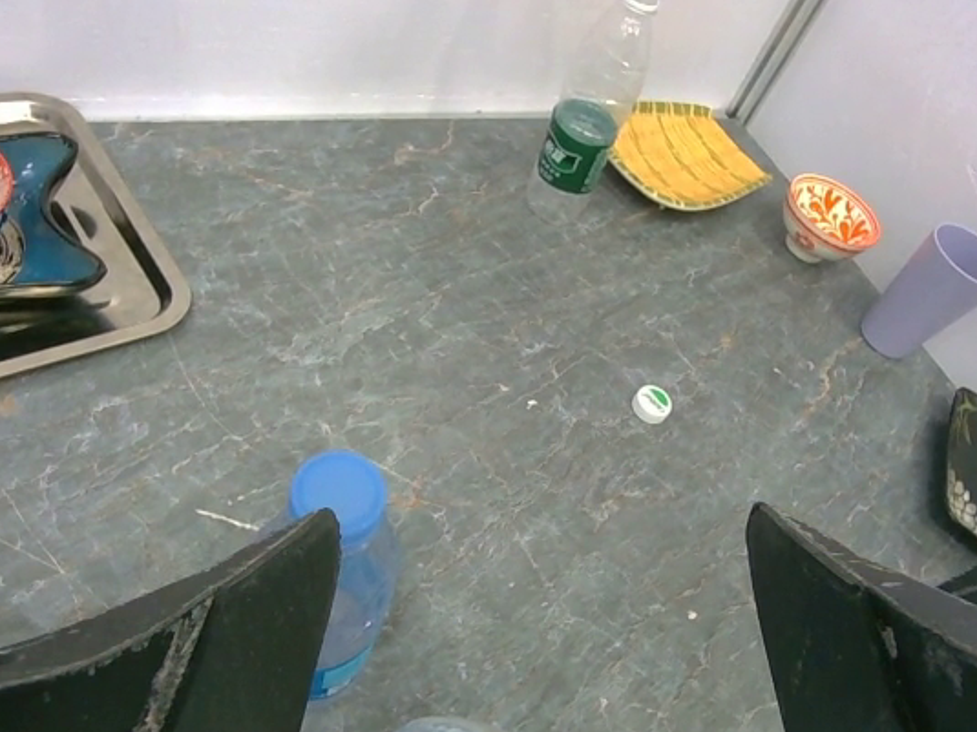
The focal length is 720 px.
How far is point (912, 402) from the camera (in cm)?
74.4
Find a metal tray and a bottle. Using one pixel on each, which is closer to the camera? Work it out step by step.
Metal tray: at (141, 298), depth ≈ 50.5 cm
Bottle: at (607, 73), depth ≈ 57.6 cm
Comparison: 50.5 < 57.6
Answer: metal tray
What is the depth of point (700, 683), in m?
0.491
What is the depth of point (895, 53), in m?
0.806
